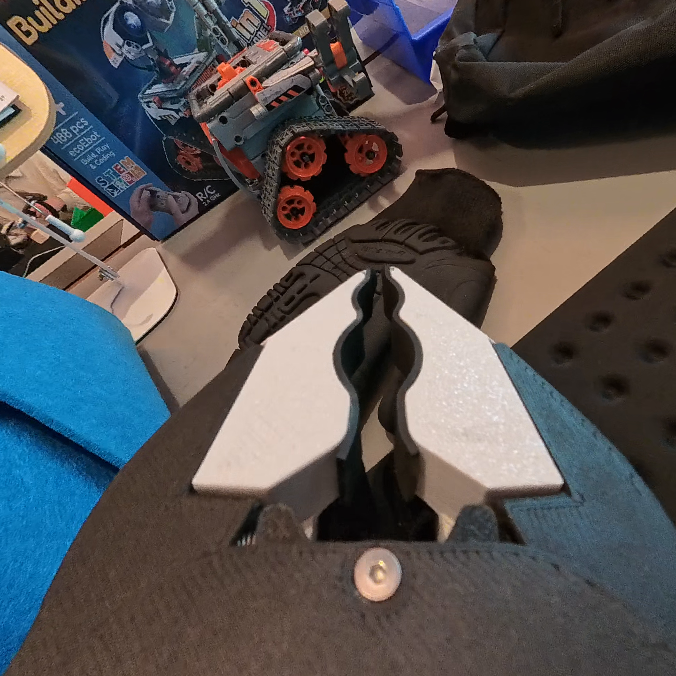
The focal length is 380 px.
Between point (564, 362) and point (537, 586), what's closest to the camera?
point (537, 586)

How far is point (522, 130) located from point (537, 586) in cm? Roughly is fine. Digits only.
31

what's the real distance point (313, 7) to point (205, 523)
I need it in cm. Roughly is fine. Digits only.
46

